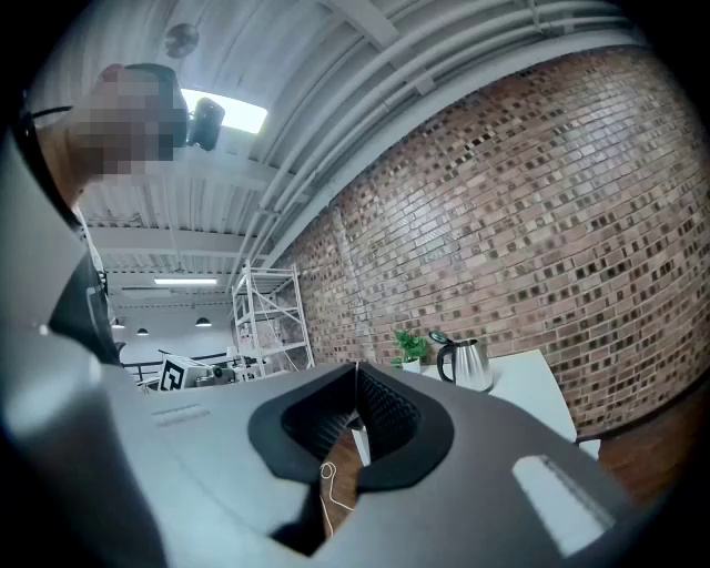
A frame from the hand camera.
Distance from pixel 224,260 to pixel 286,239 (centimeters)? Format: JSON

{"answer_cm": 211}

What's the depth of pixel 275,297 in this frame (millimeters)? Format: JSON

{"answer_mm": 2686}

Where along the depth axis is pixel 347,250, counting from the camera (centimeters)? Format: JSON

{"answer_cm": 146}

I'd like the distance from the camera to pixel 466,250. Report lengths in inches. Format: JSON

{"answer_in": 32}

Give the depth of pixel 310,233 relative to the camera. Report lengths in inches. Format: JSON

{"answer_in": 75}

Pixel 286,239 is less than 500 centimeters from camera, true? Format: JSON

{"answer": true}

